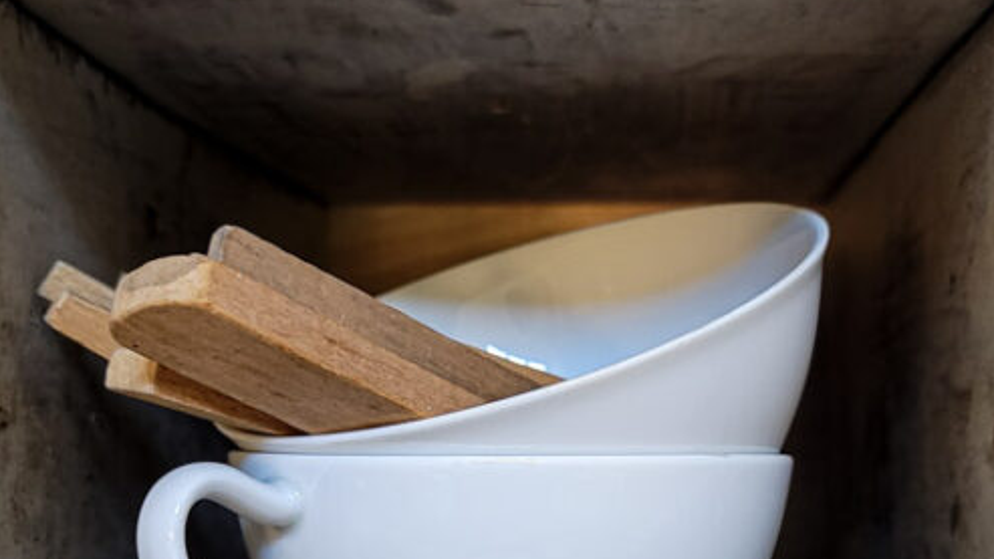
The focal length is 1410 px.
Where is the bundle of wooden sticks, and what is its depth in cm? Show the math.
Location: (271, 342)
Opposite edges: (39, 293), (555, 380)
Size in pixels = √((555 − 39)² + (380 − 293)²) = 523 px
Physical size ≈ 10.8 cm
Depth = focal length × physical size ÷ size in pixels = 1410 × 10.8 ÷ 523 = 29.1 cm
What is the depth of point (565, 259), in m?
0.446
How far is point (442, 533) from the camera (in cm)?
29.0
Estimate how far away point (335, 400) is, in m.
0.296
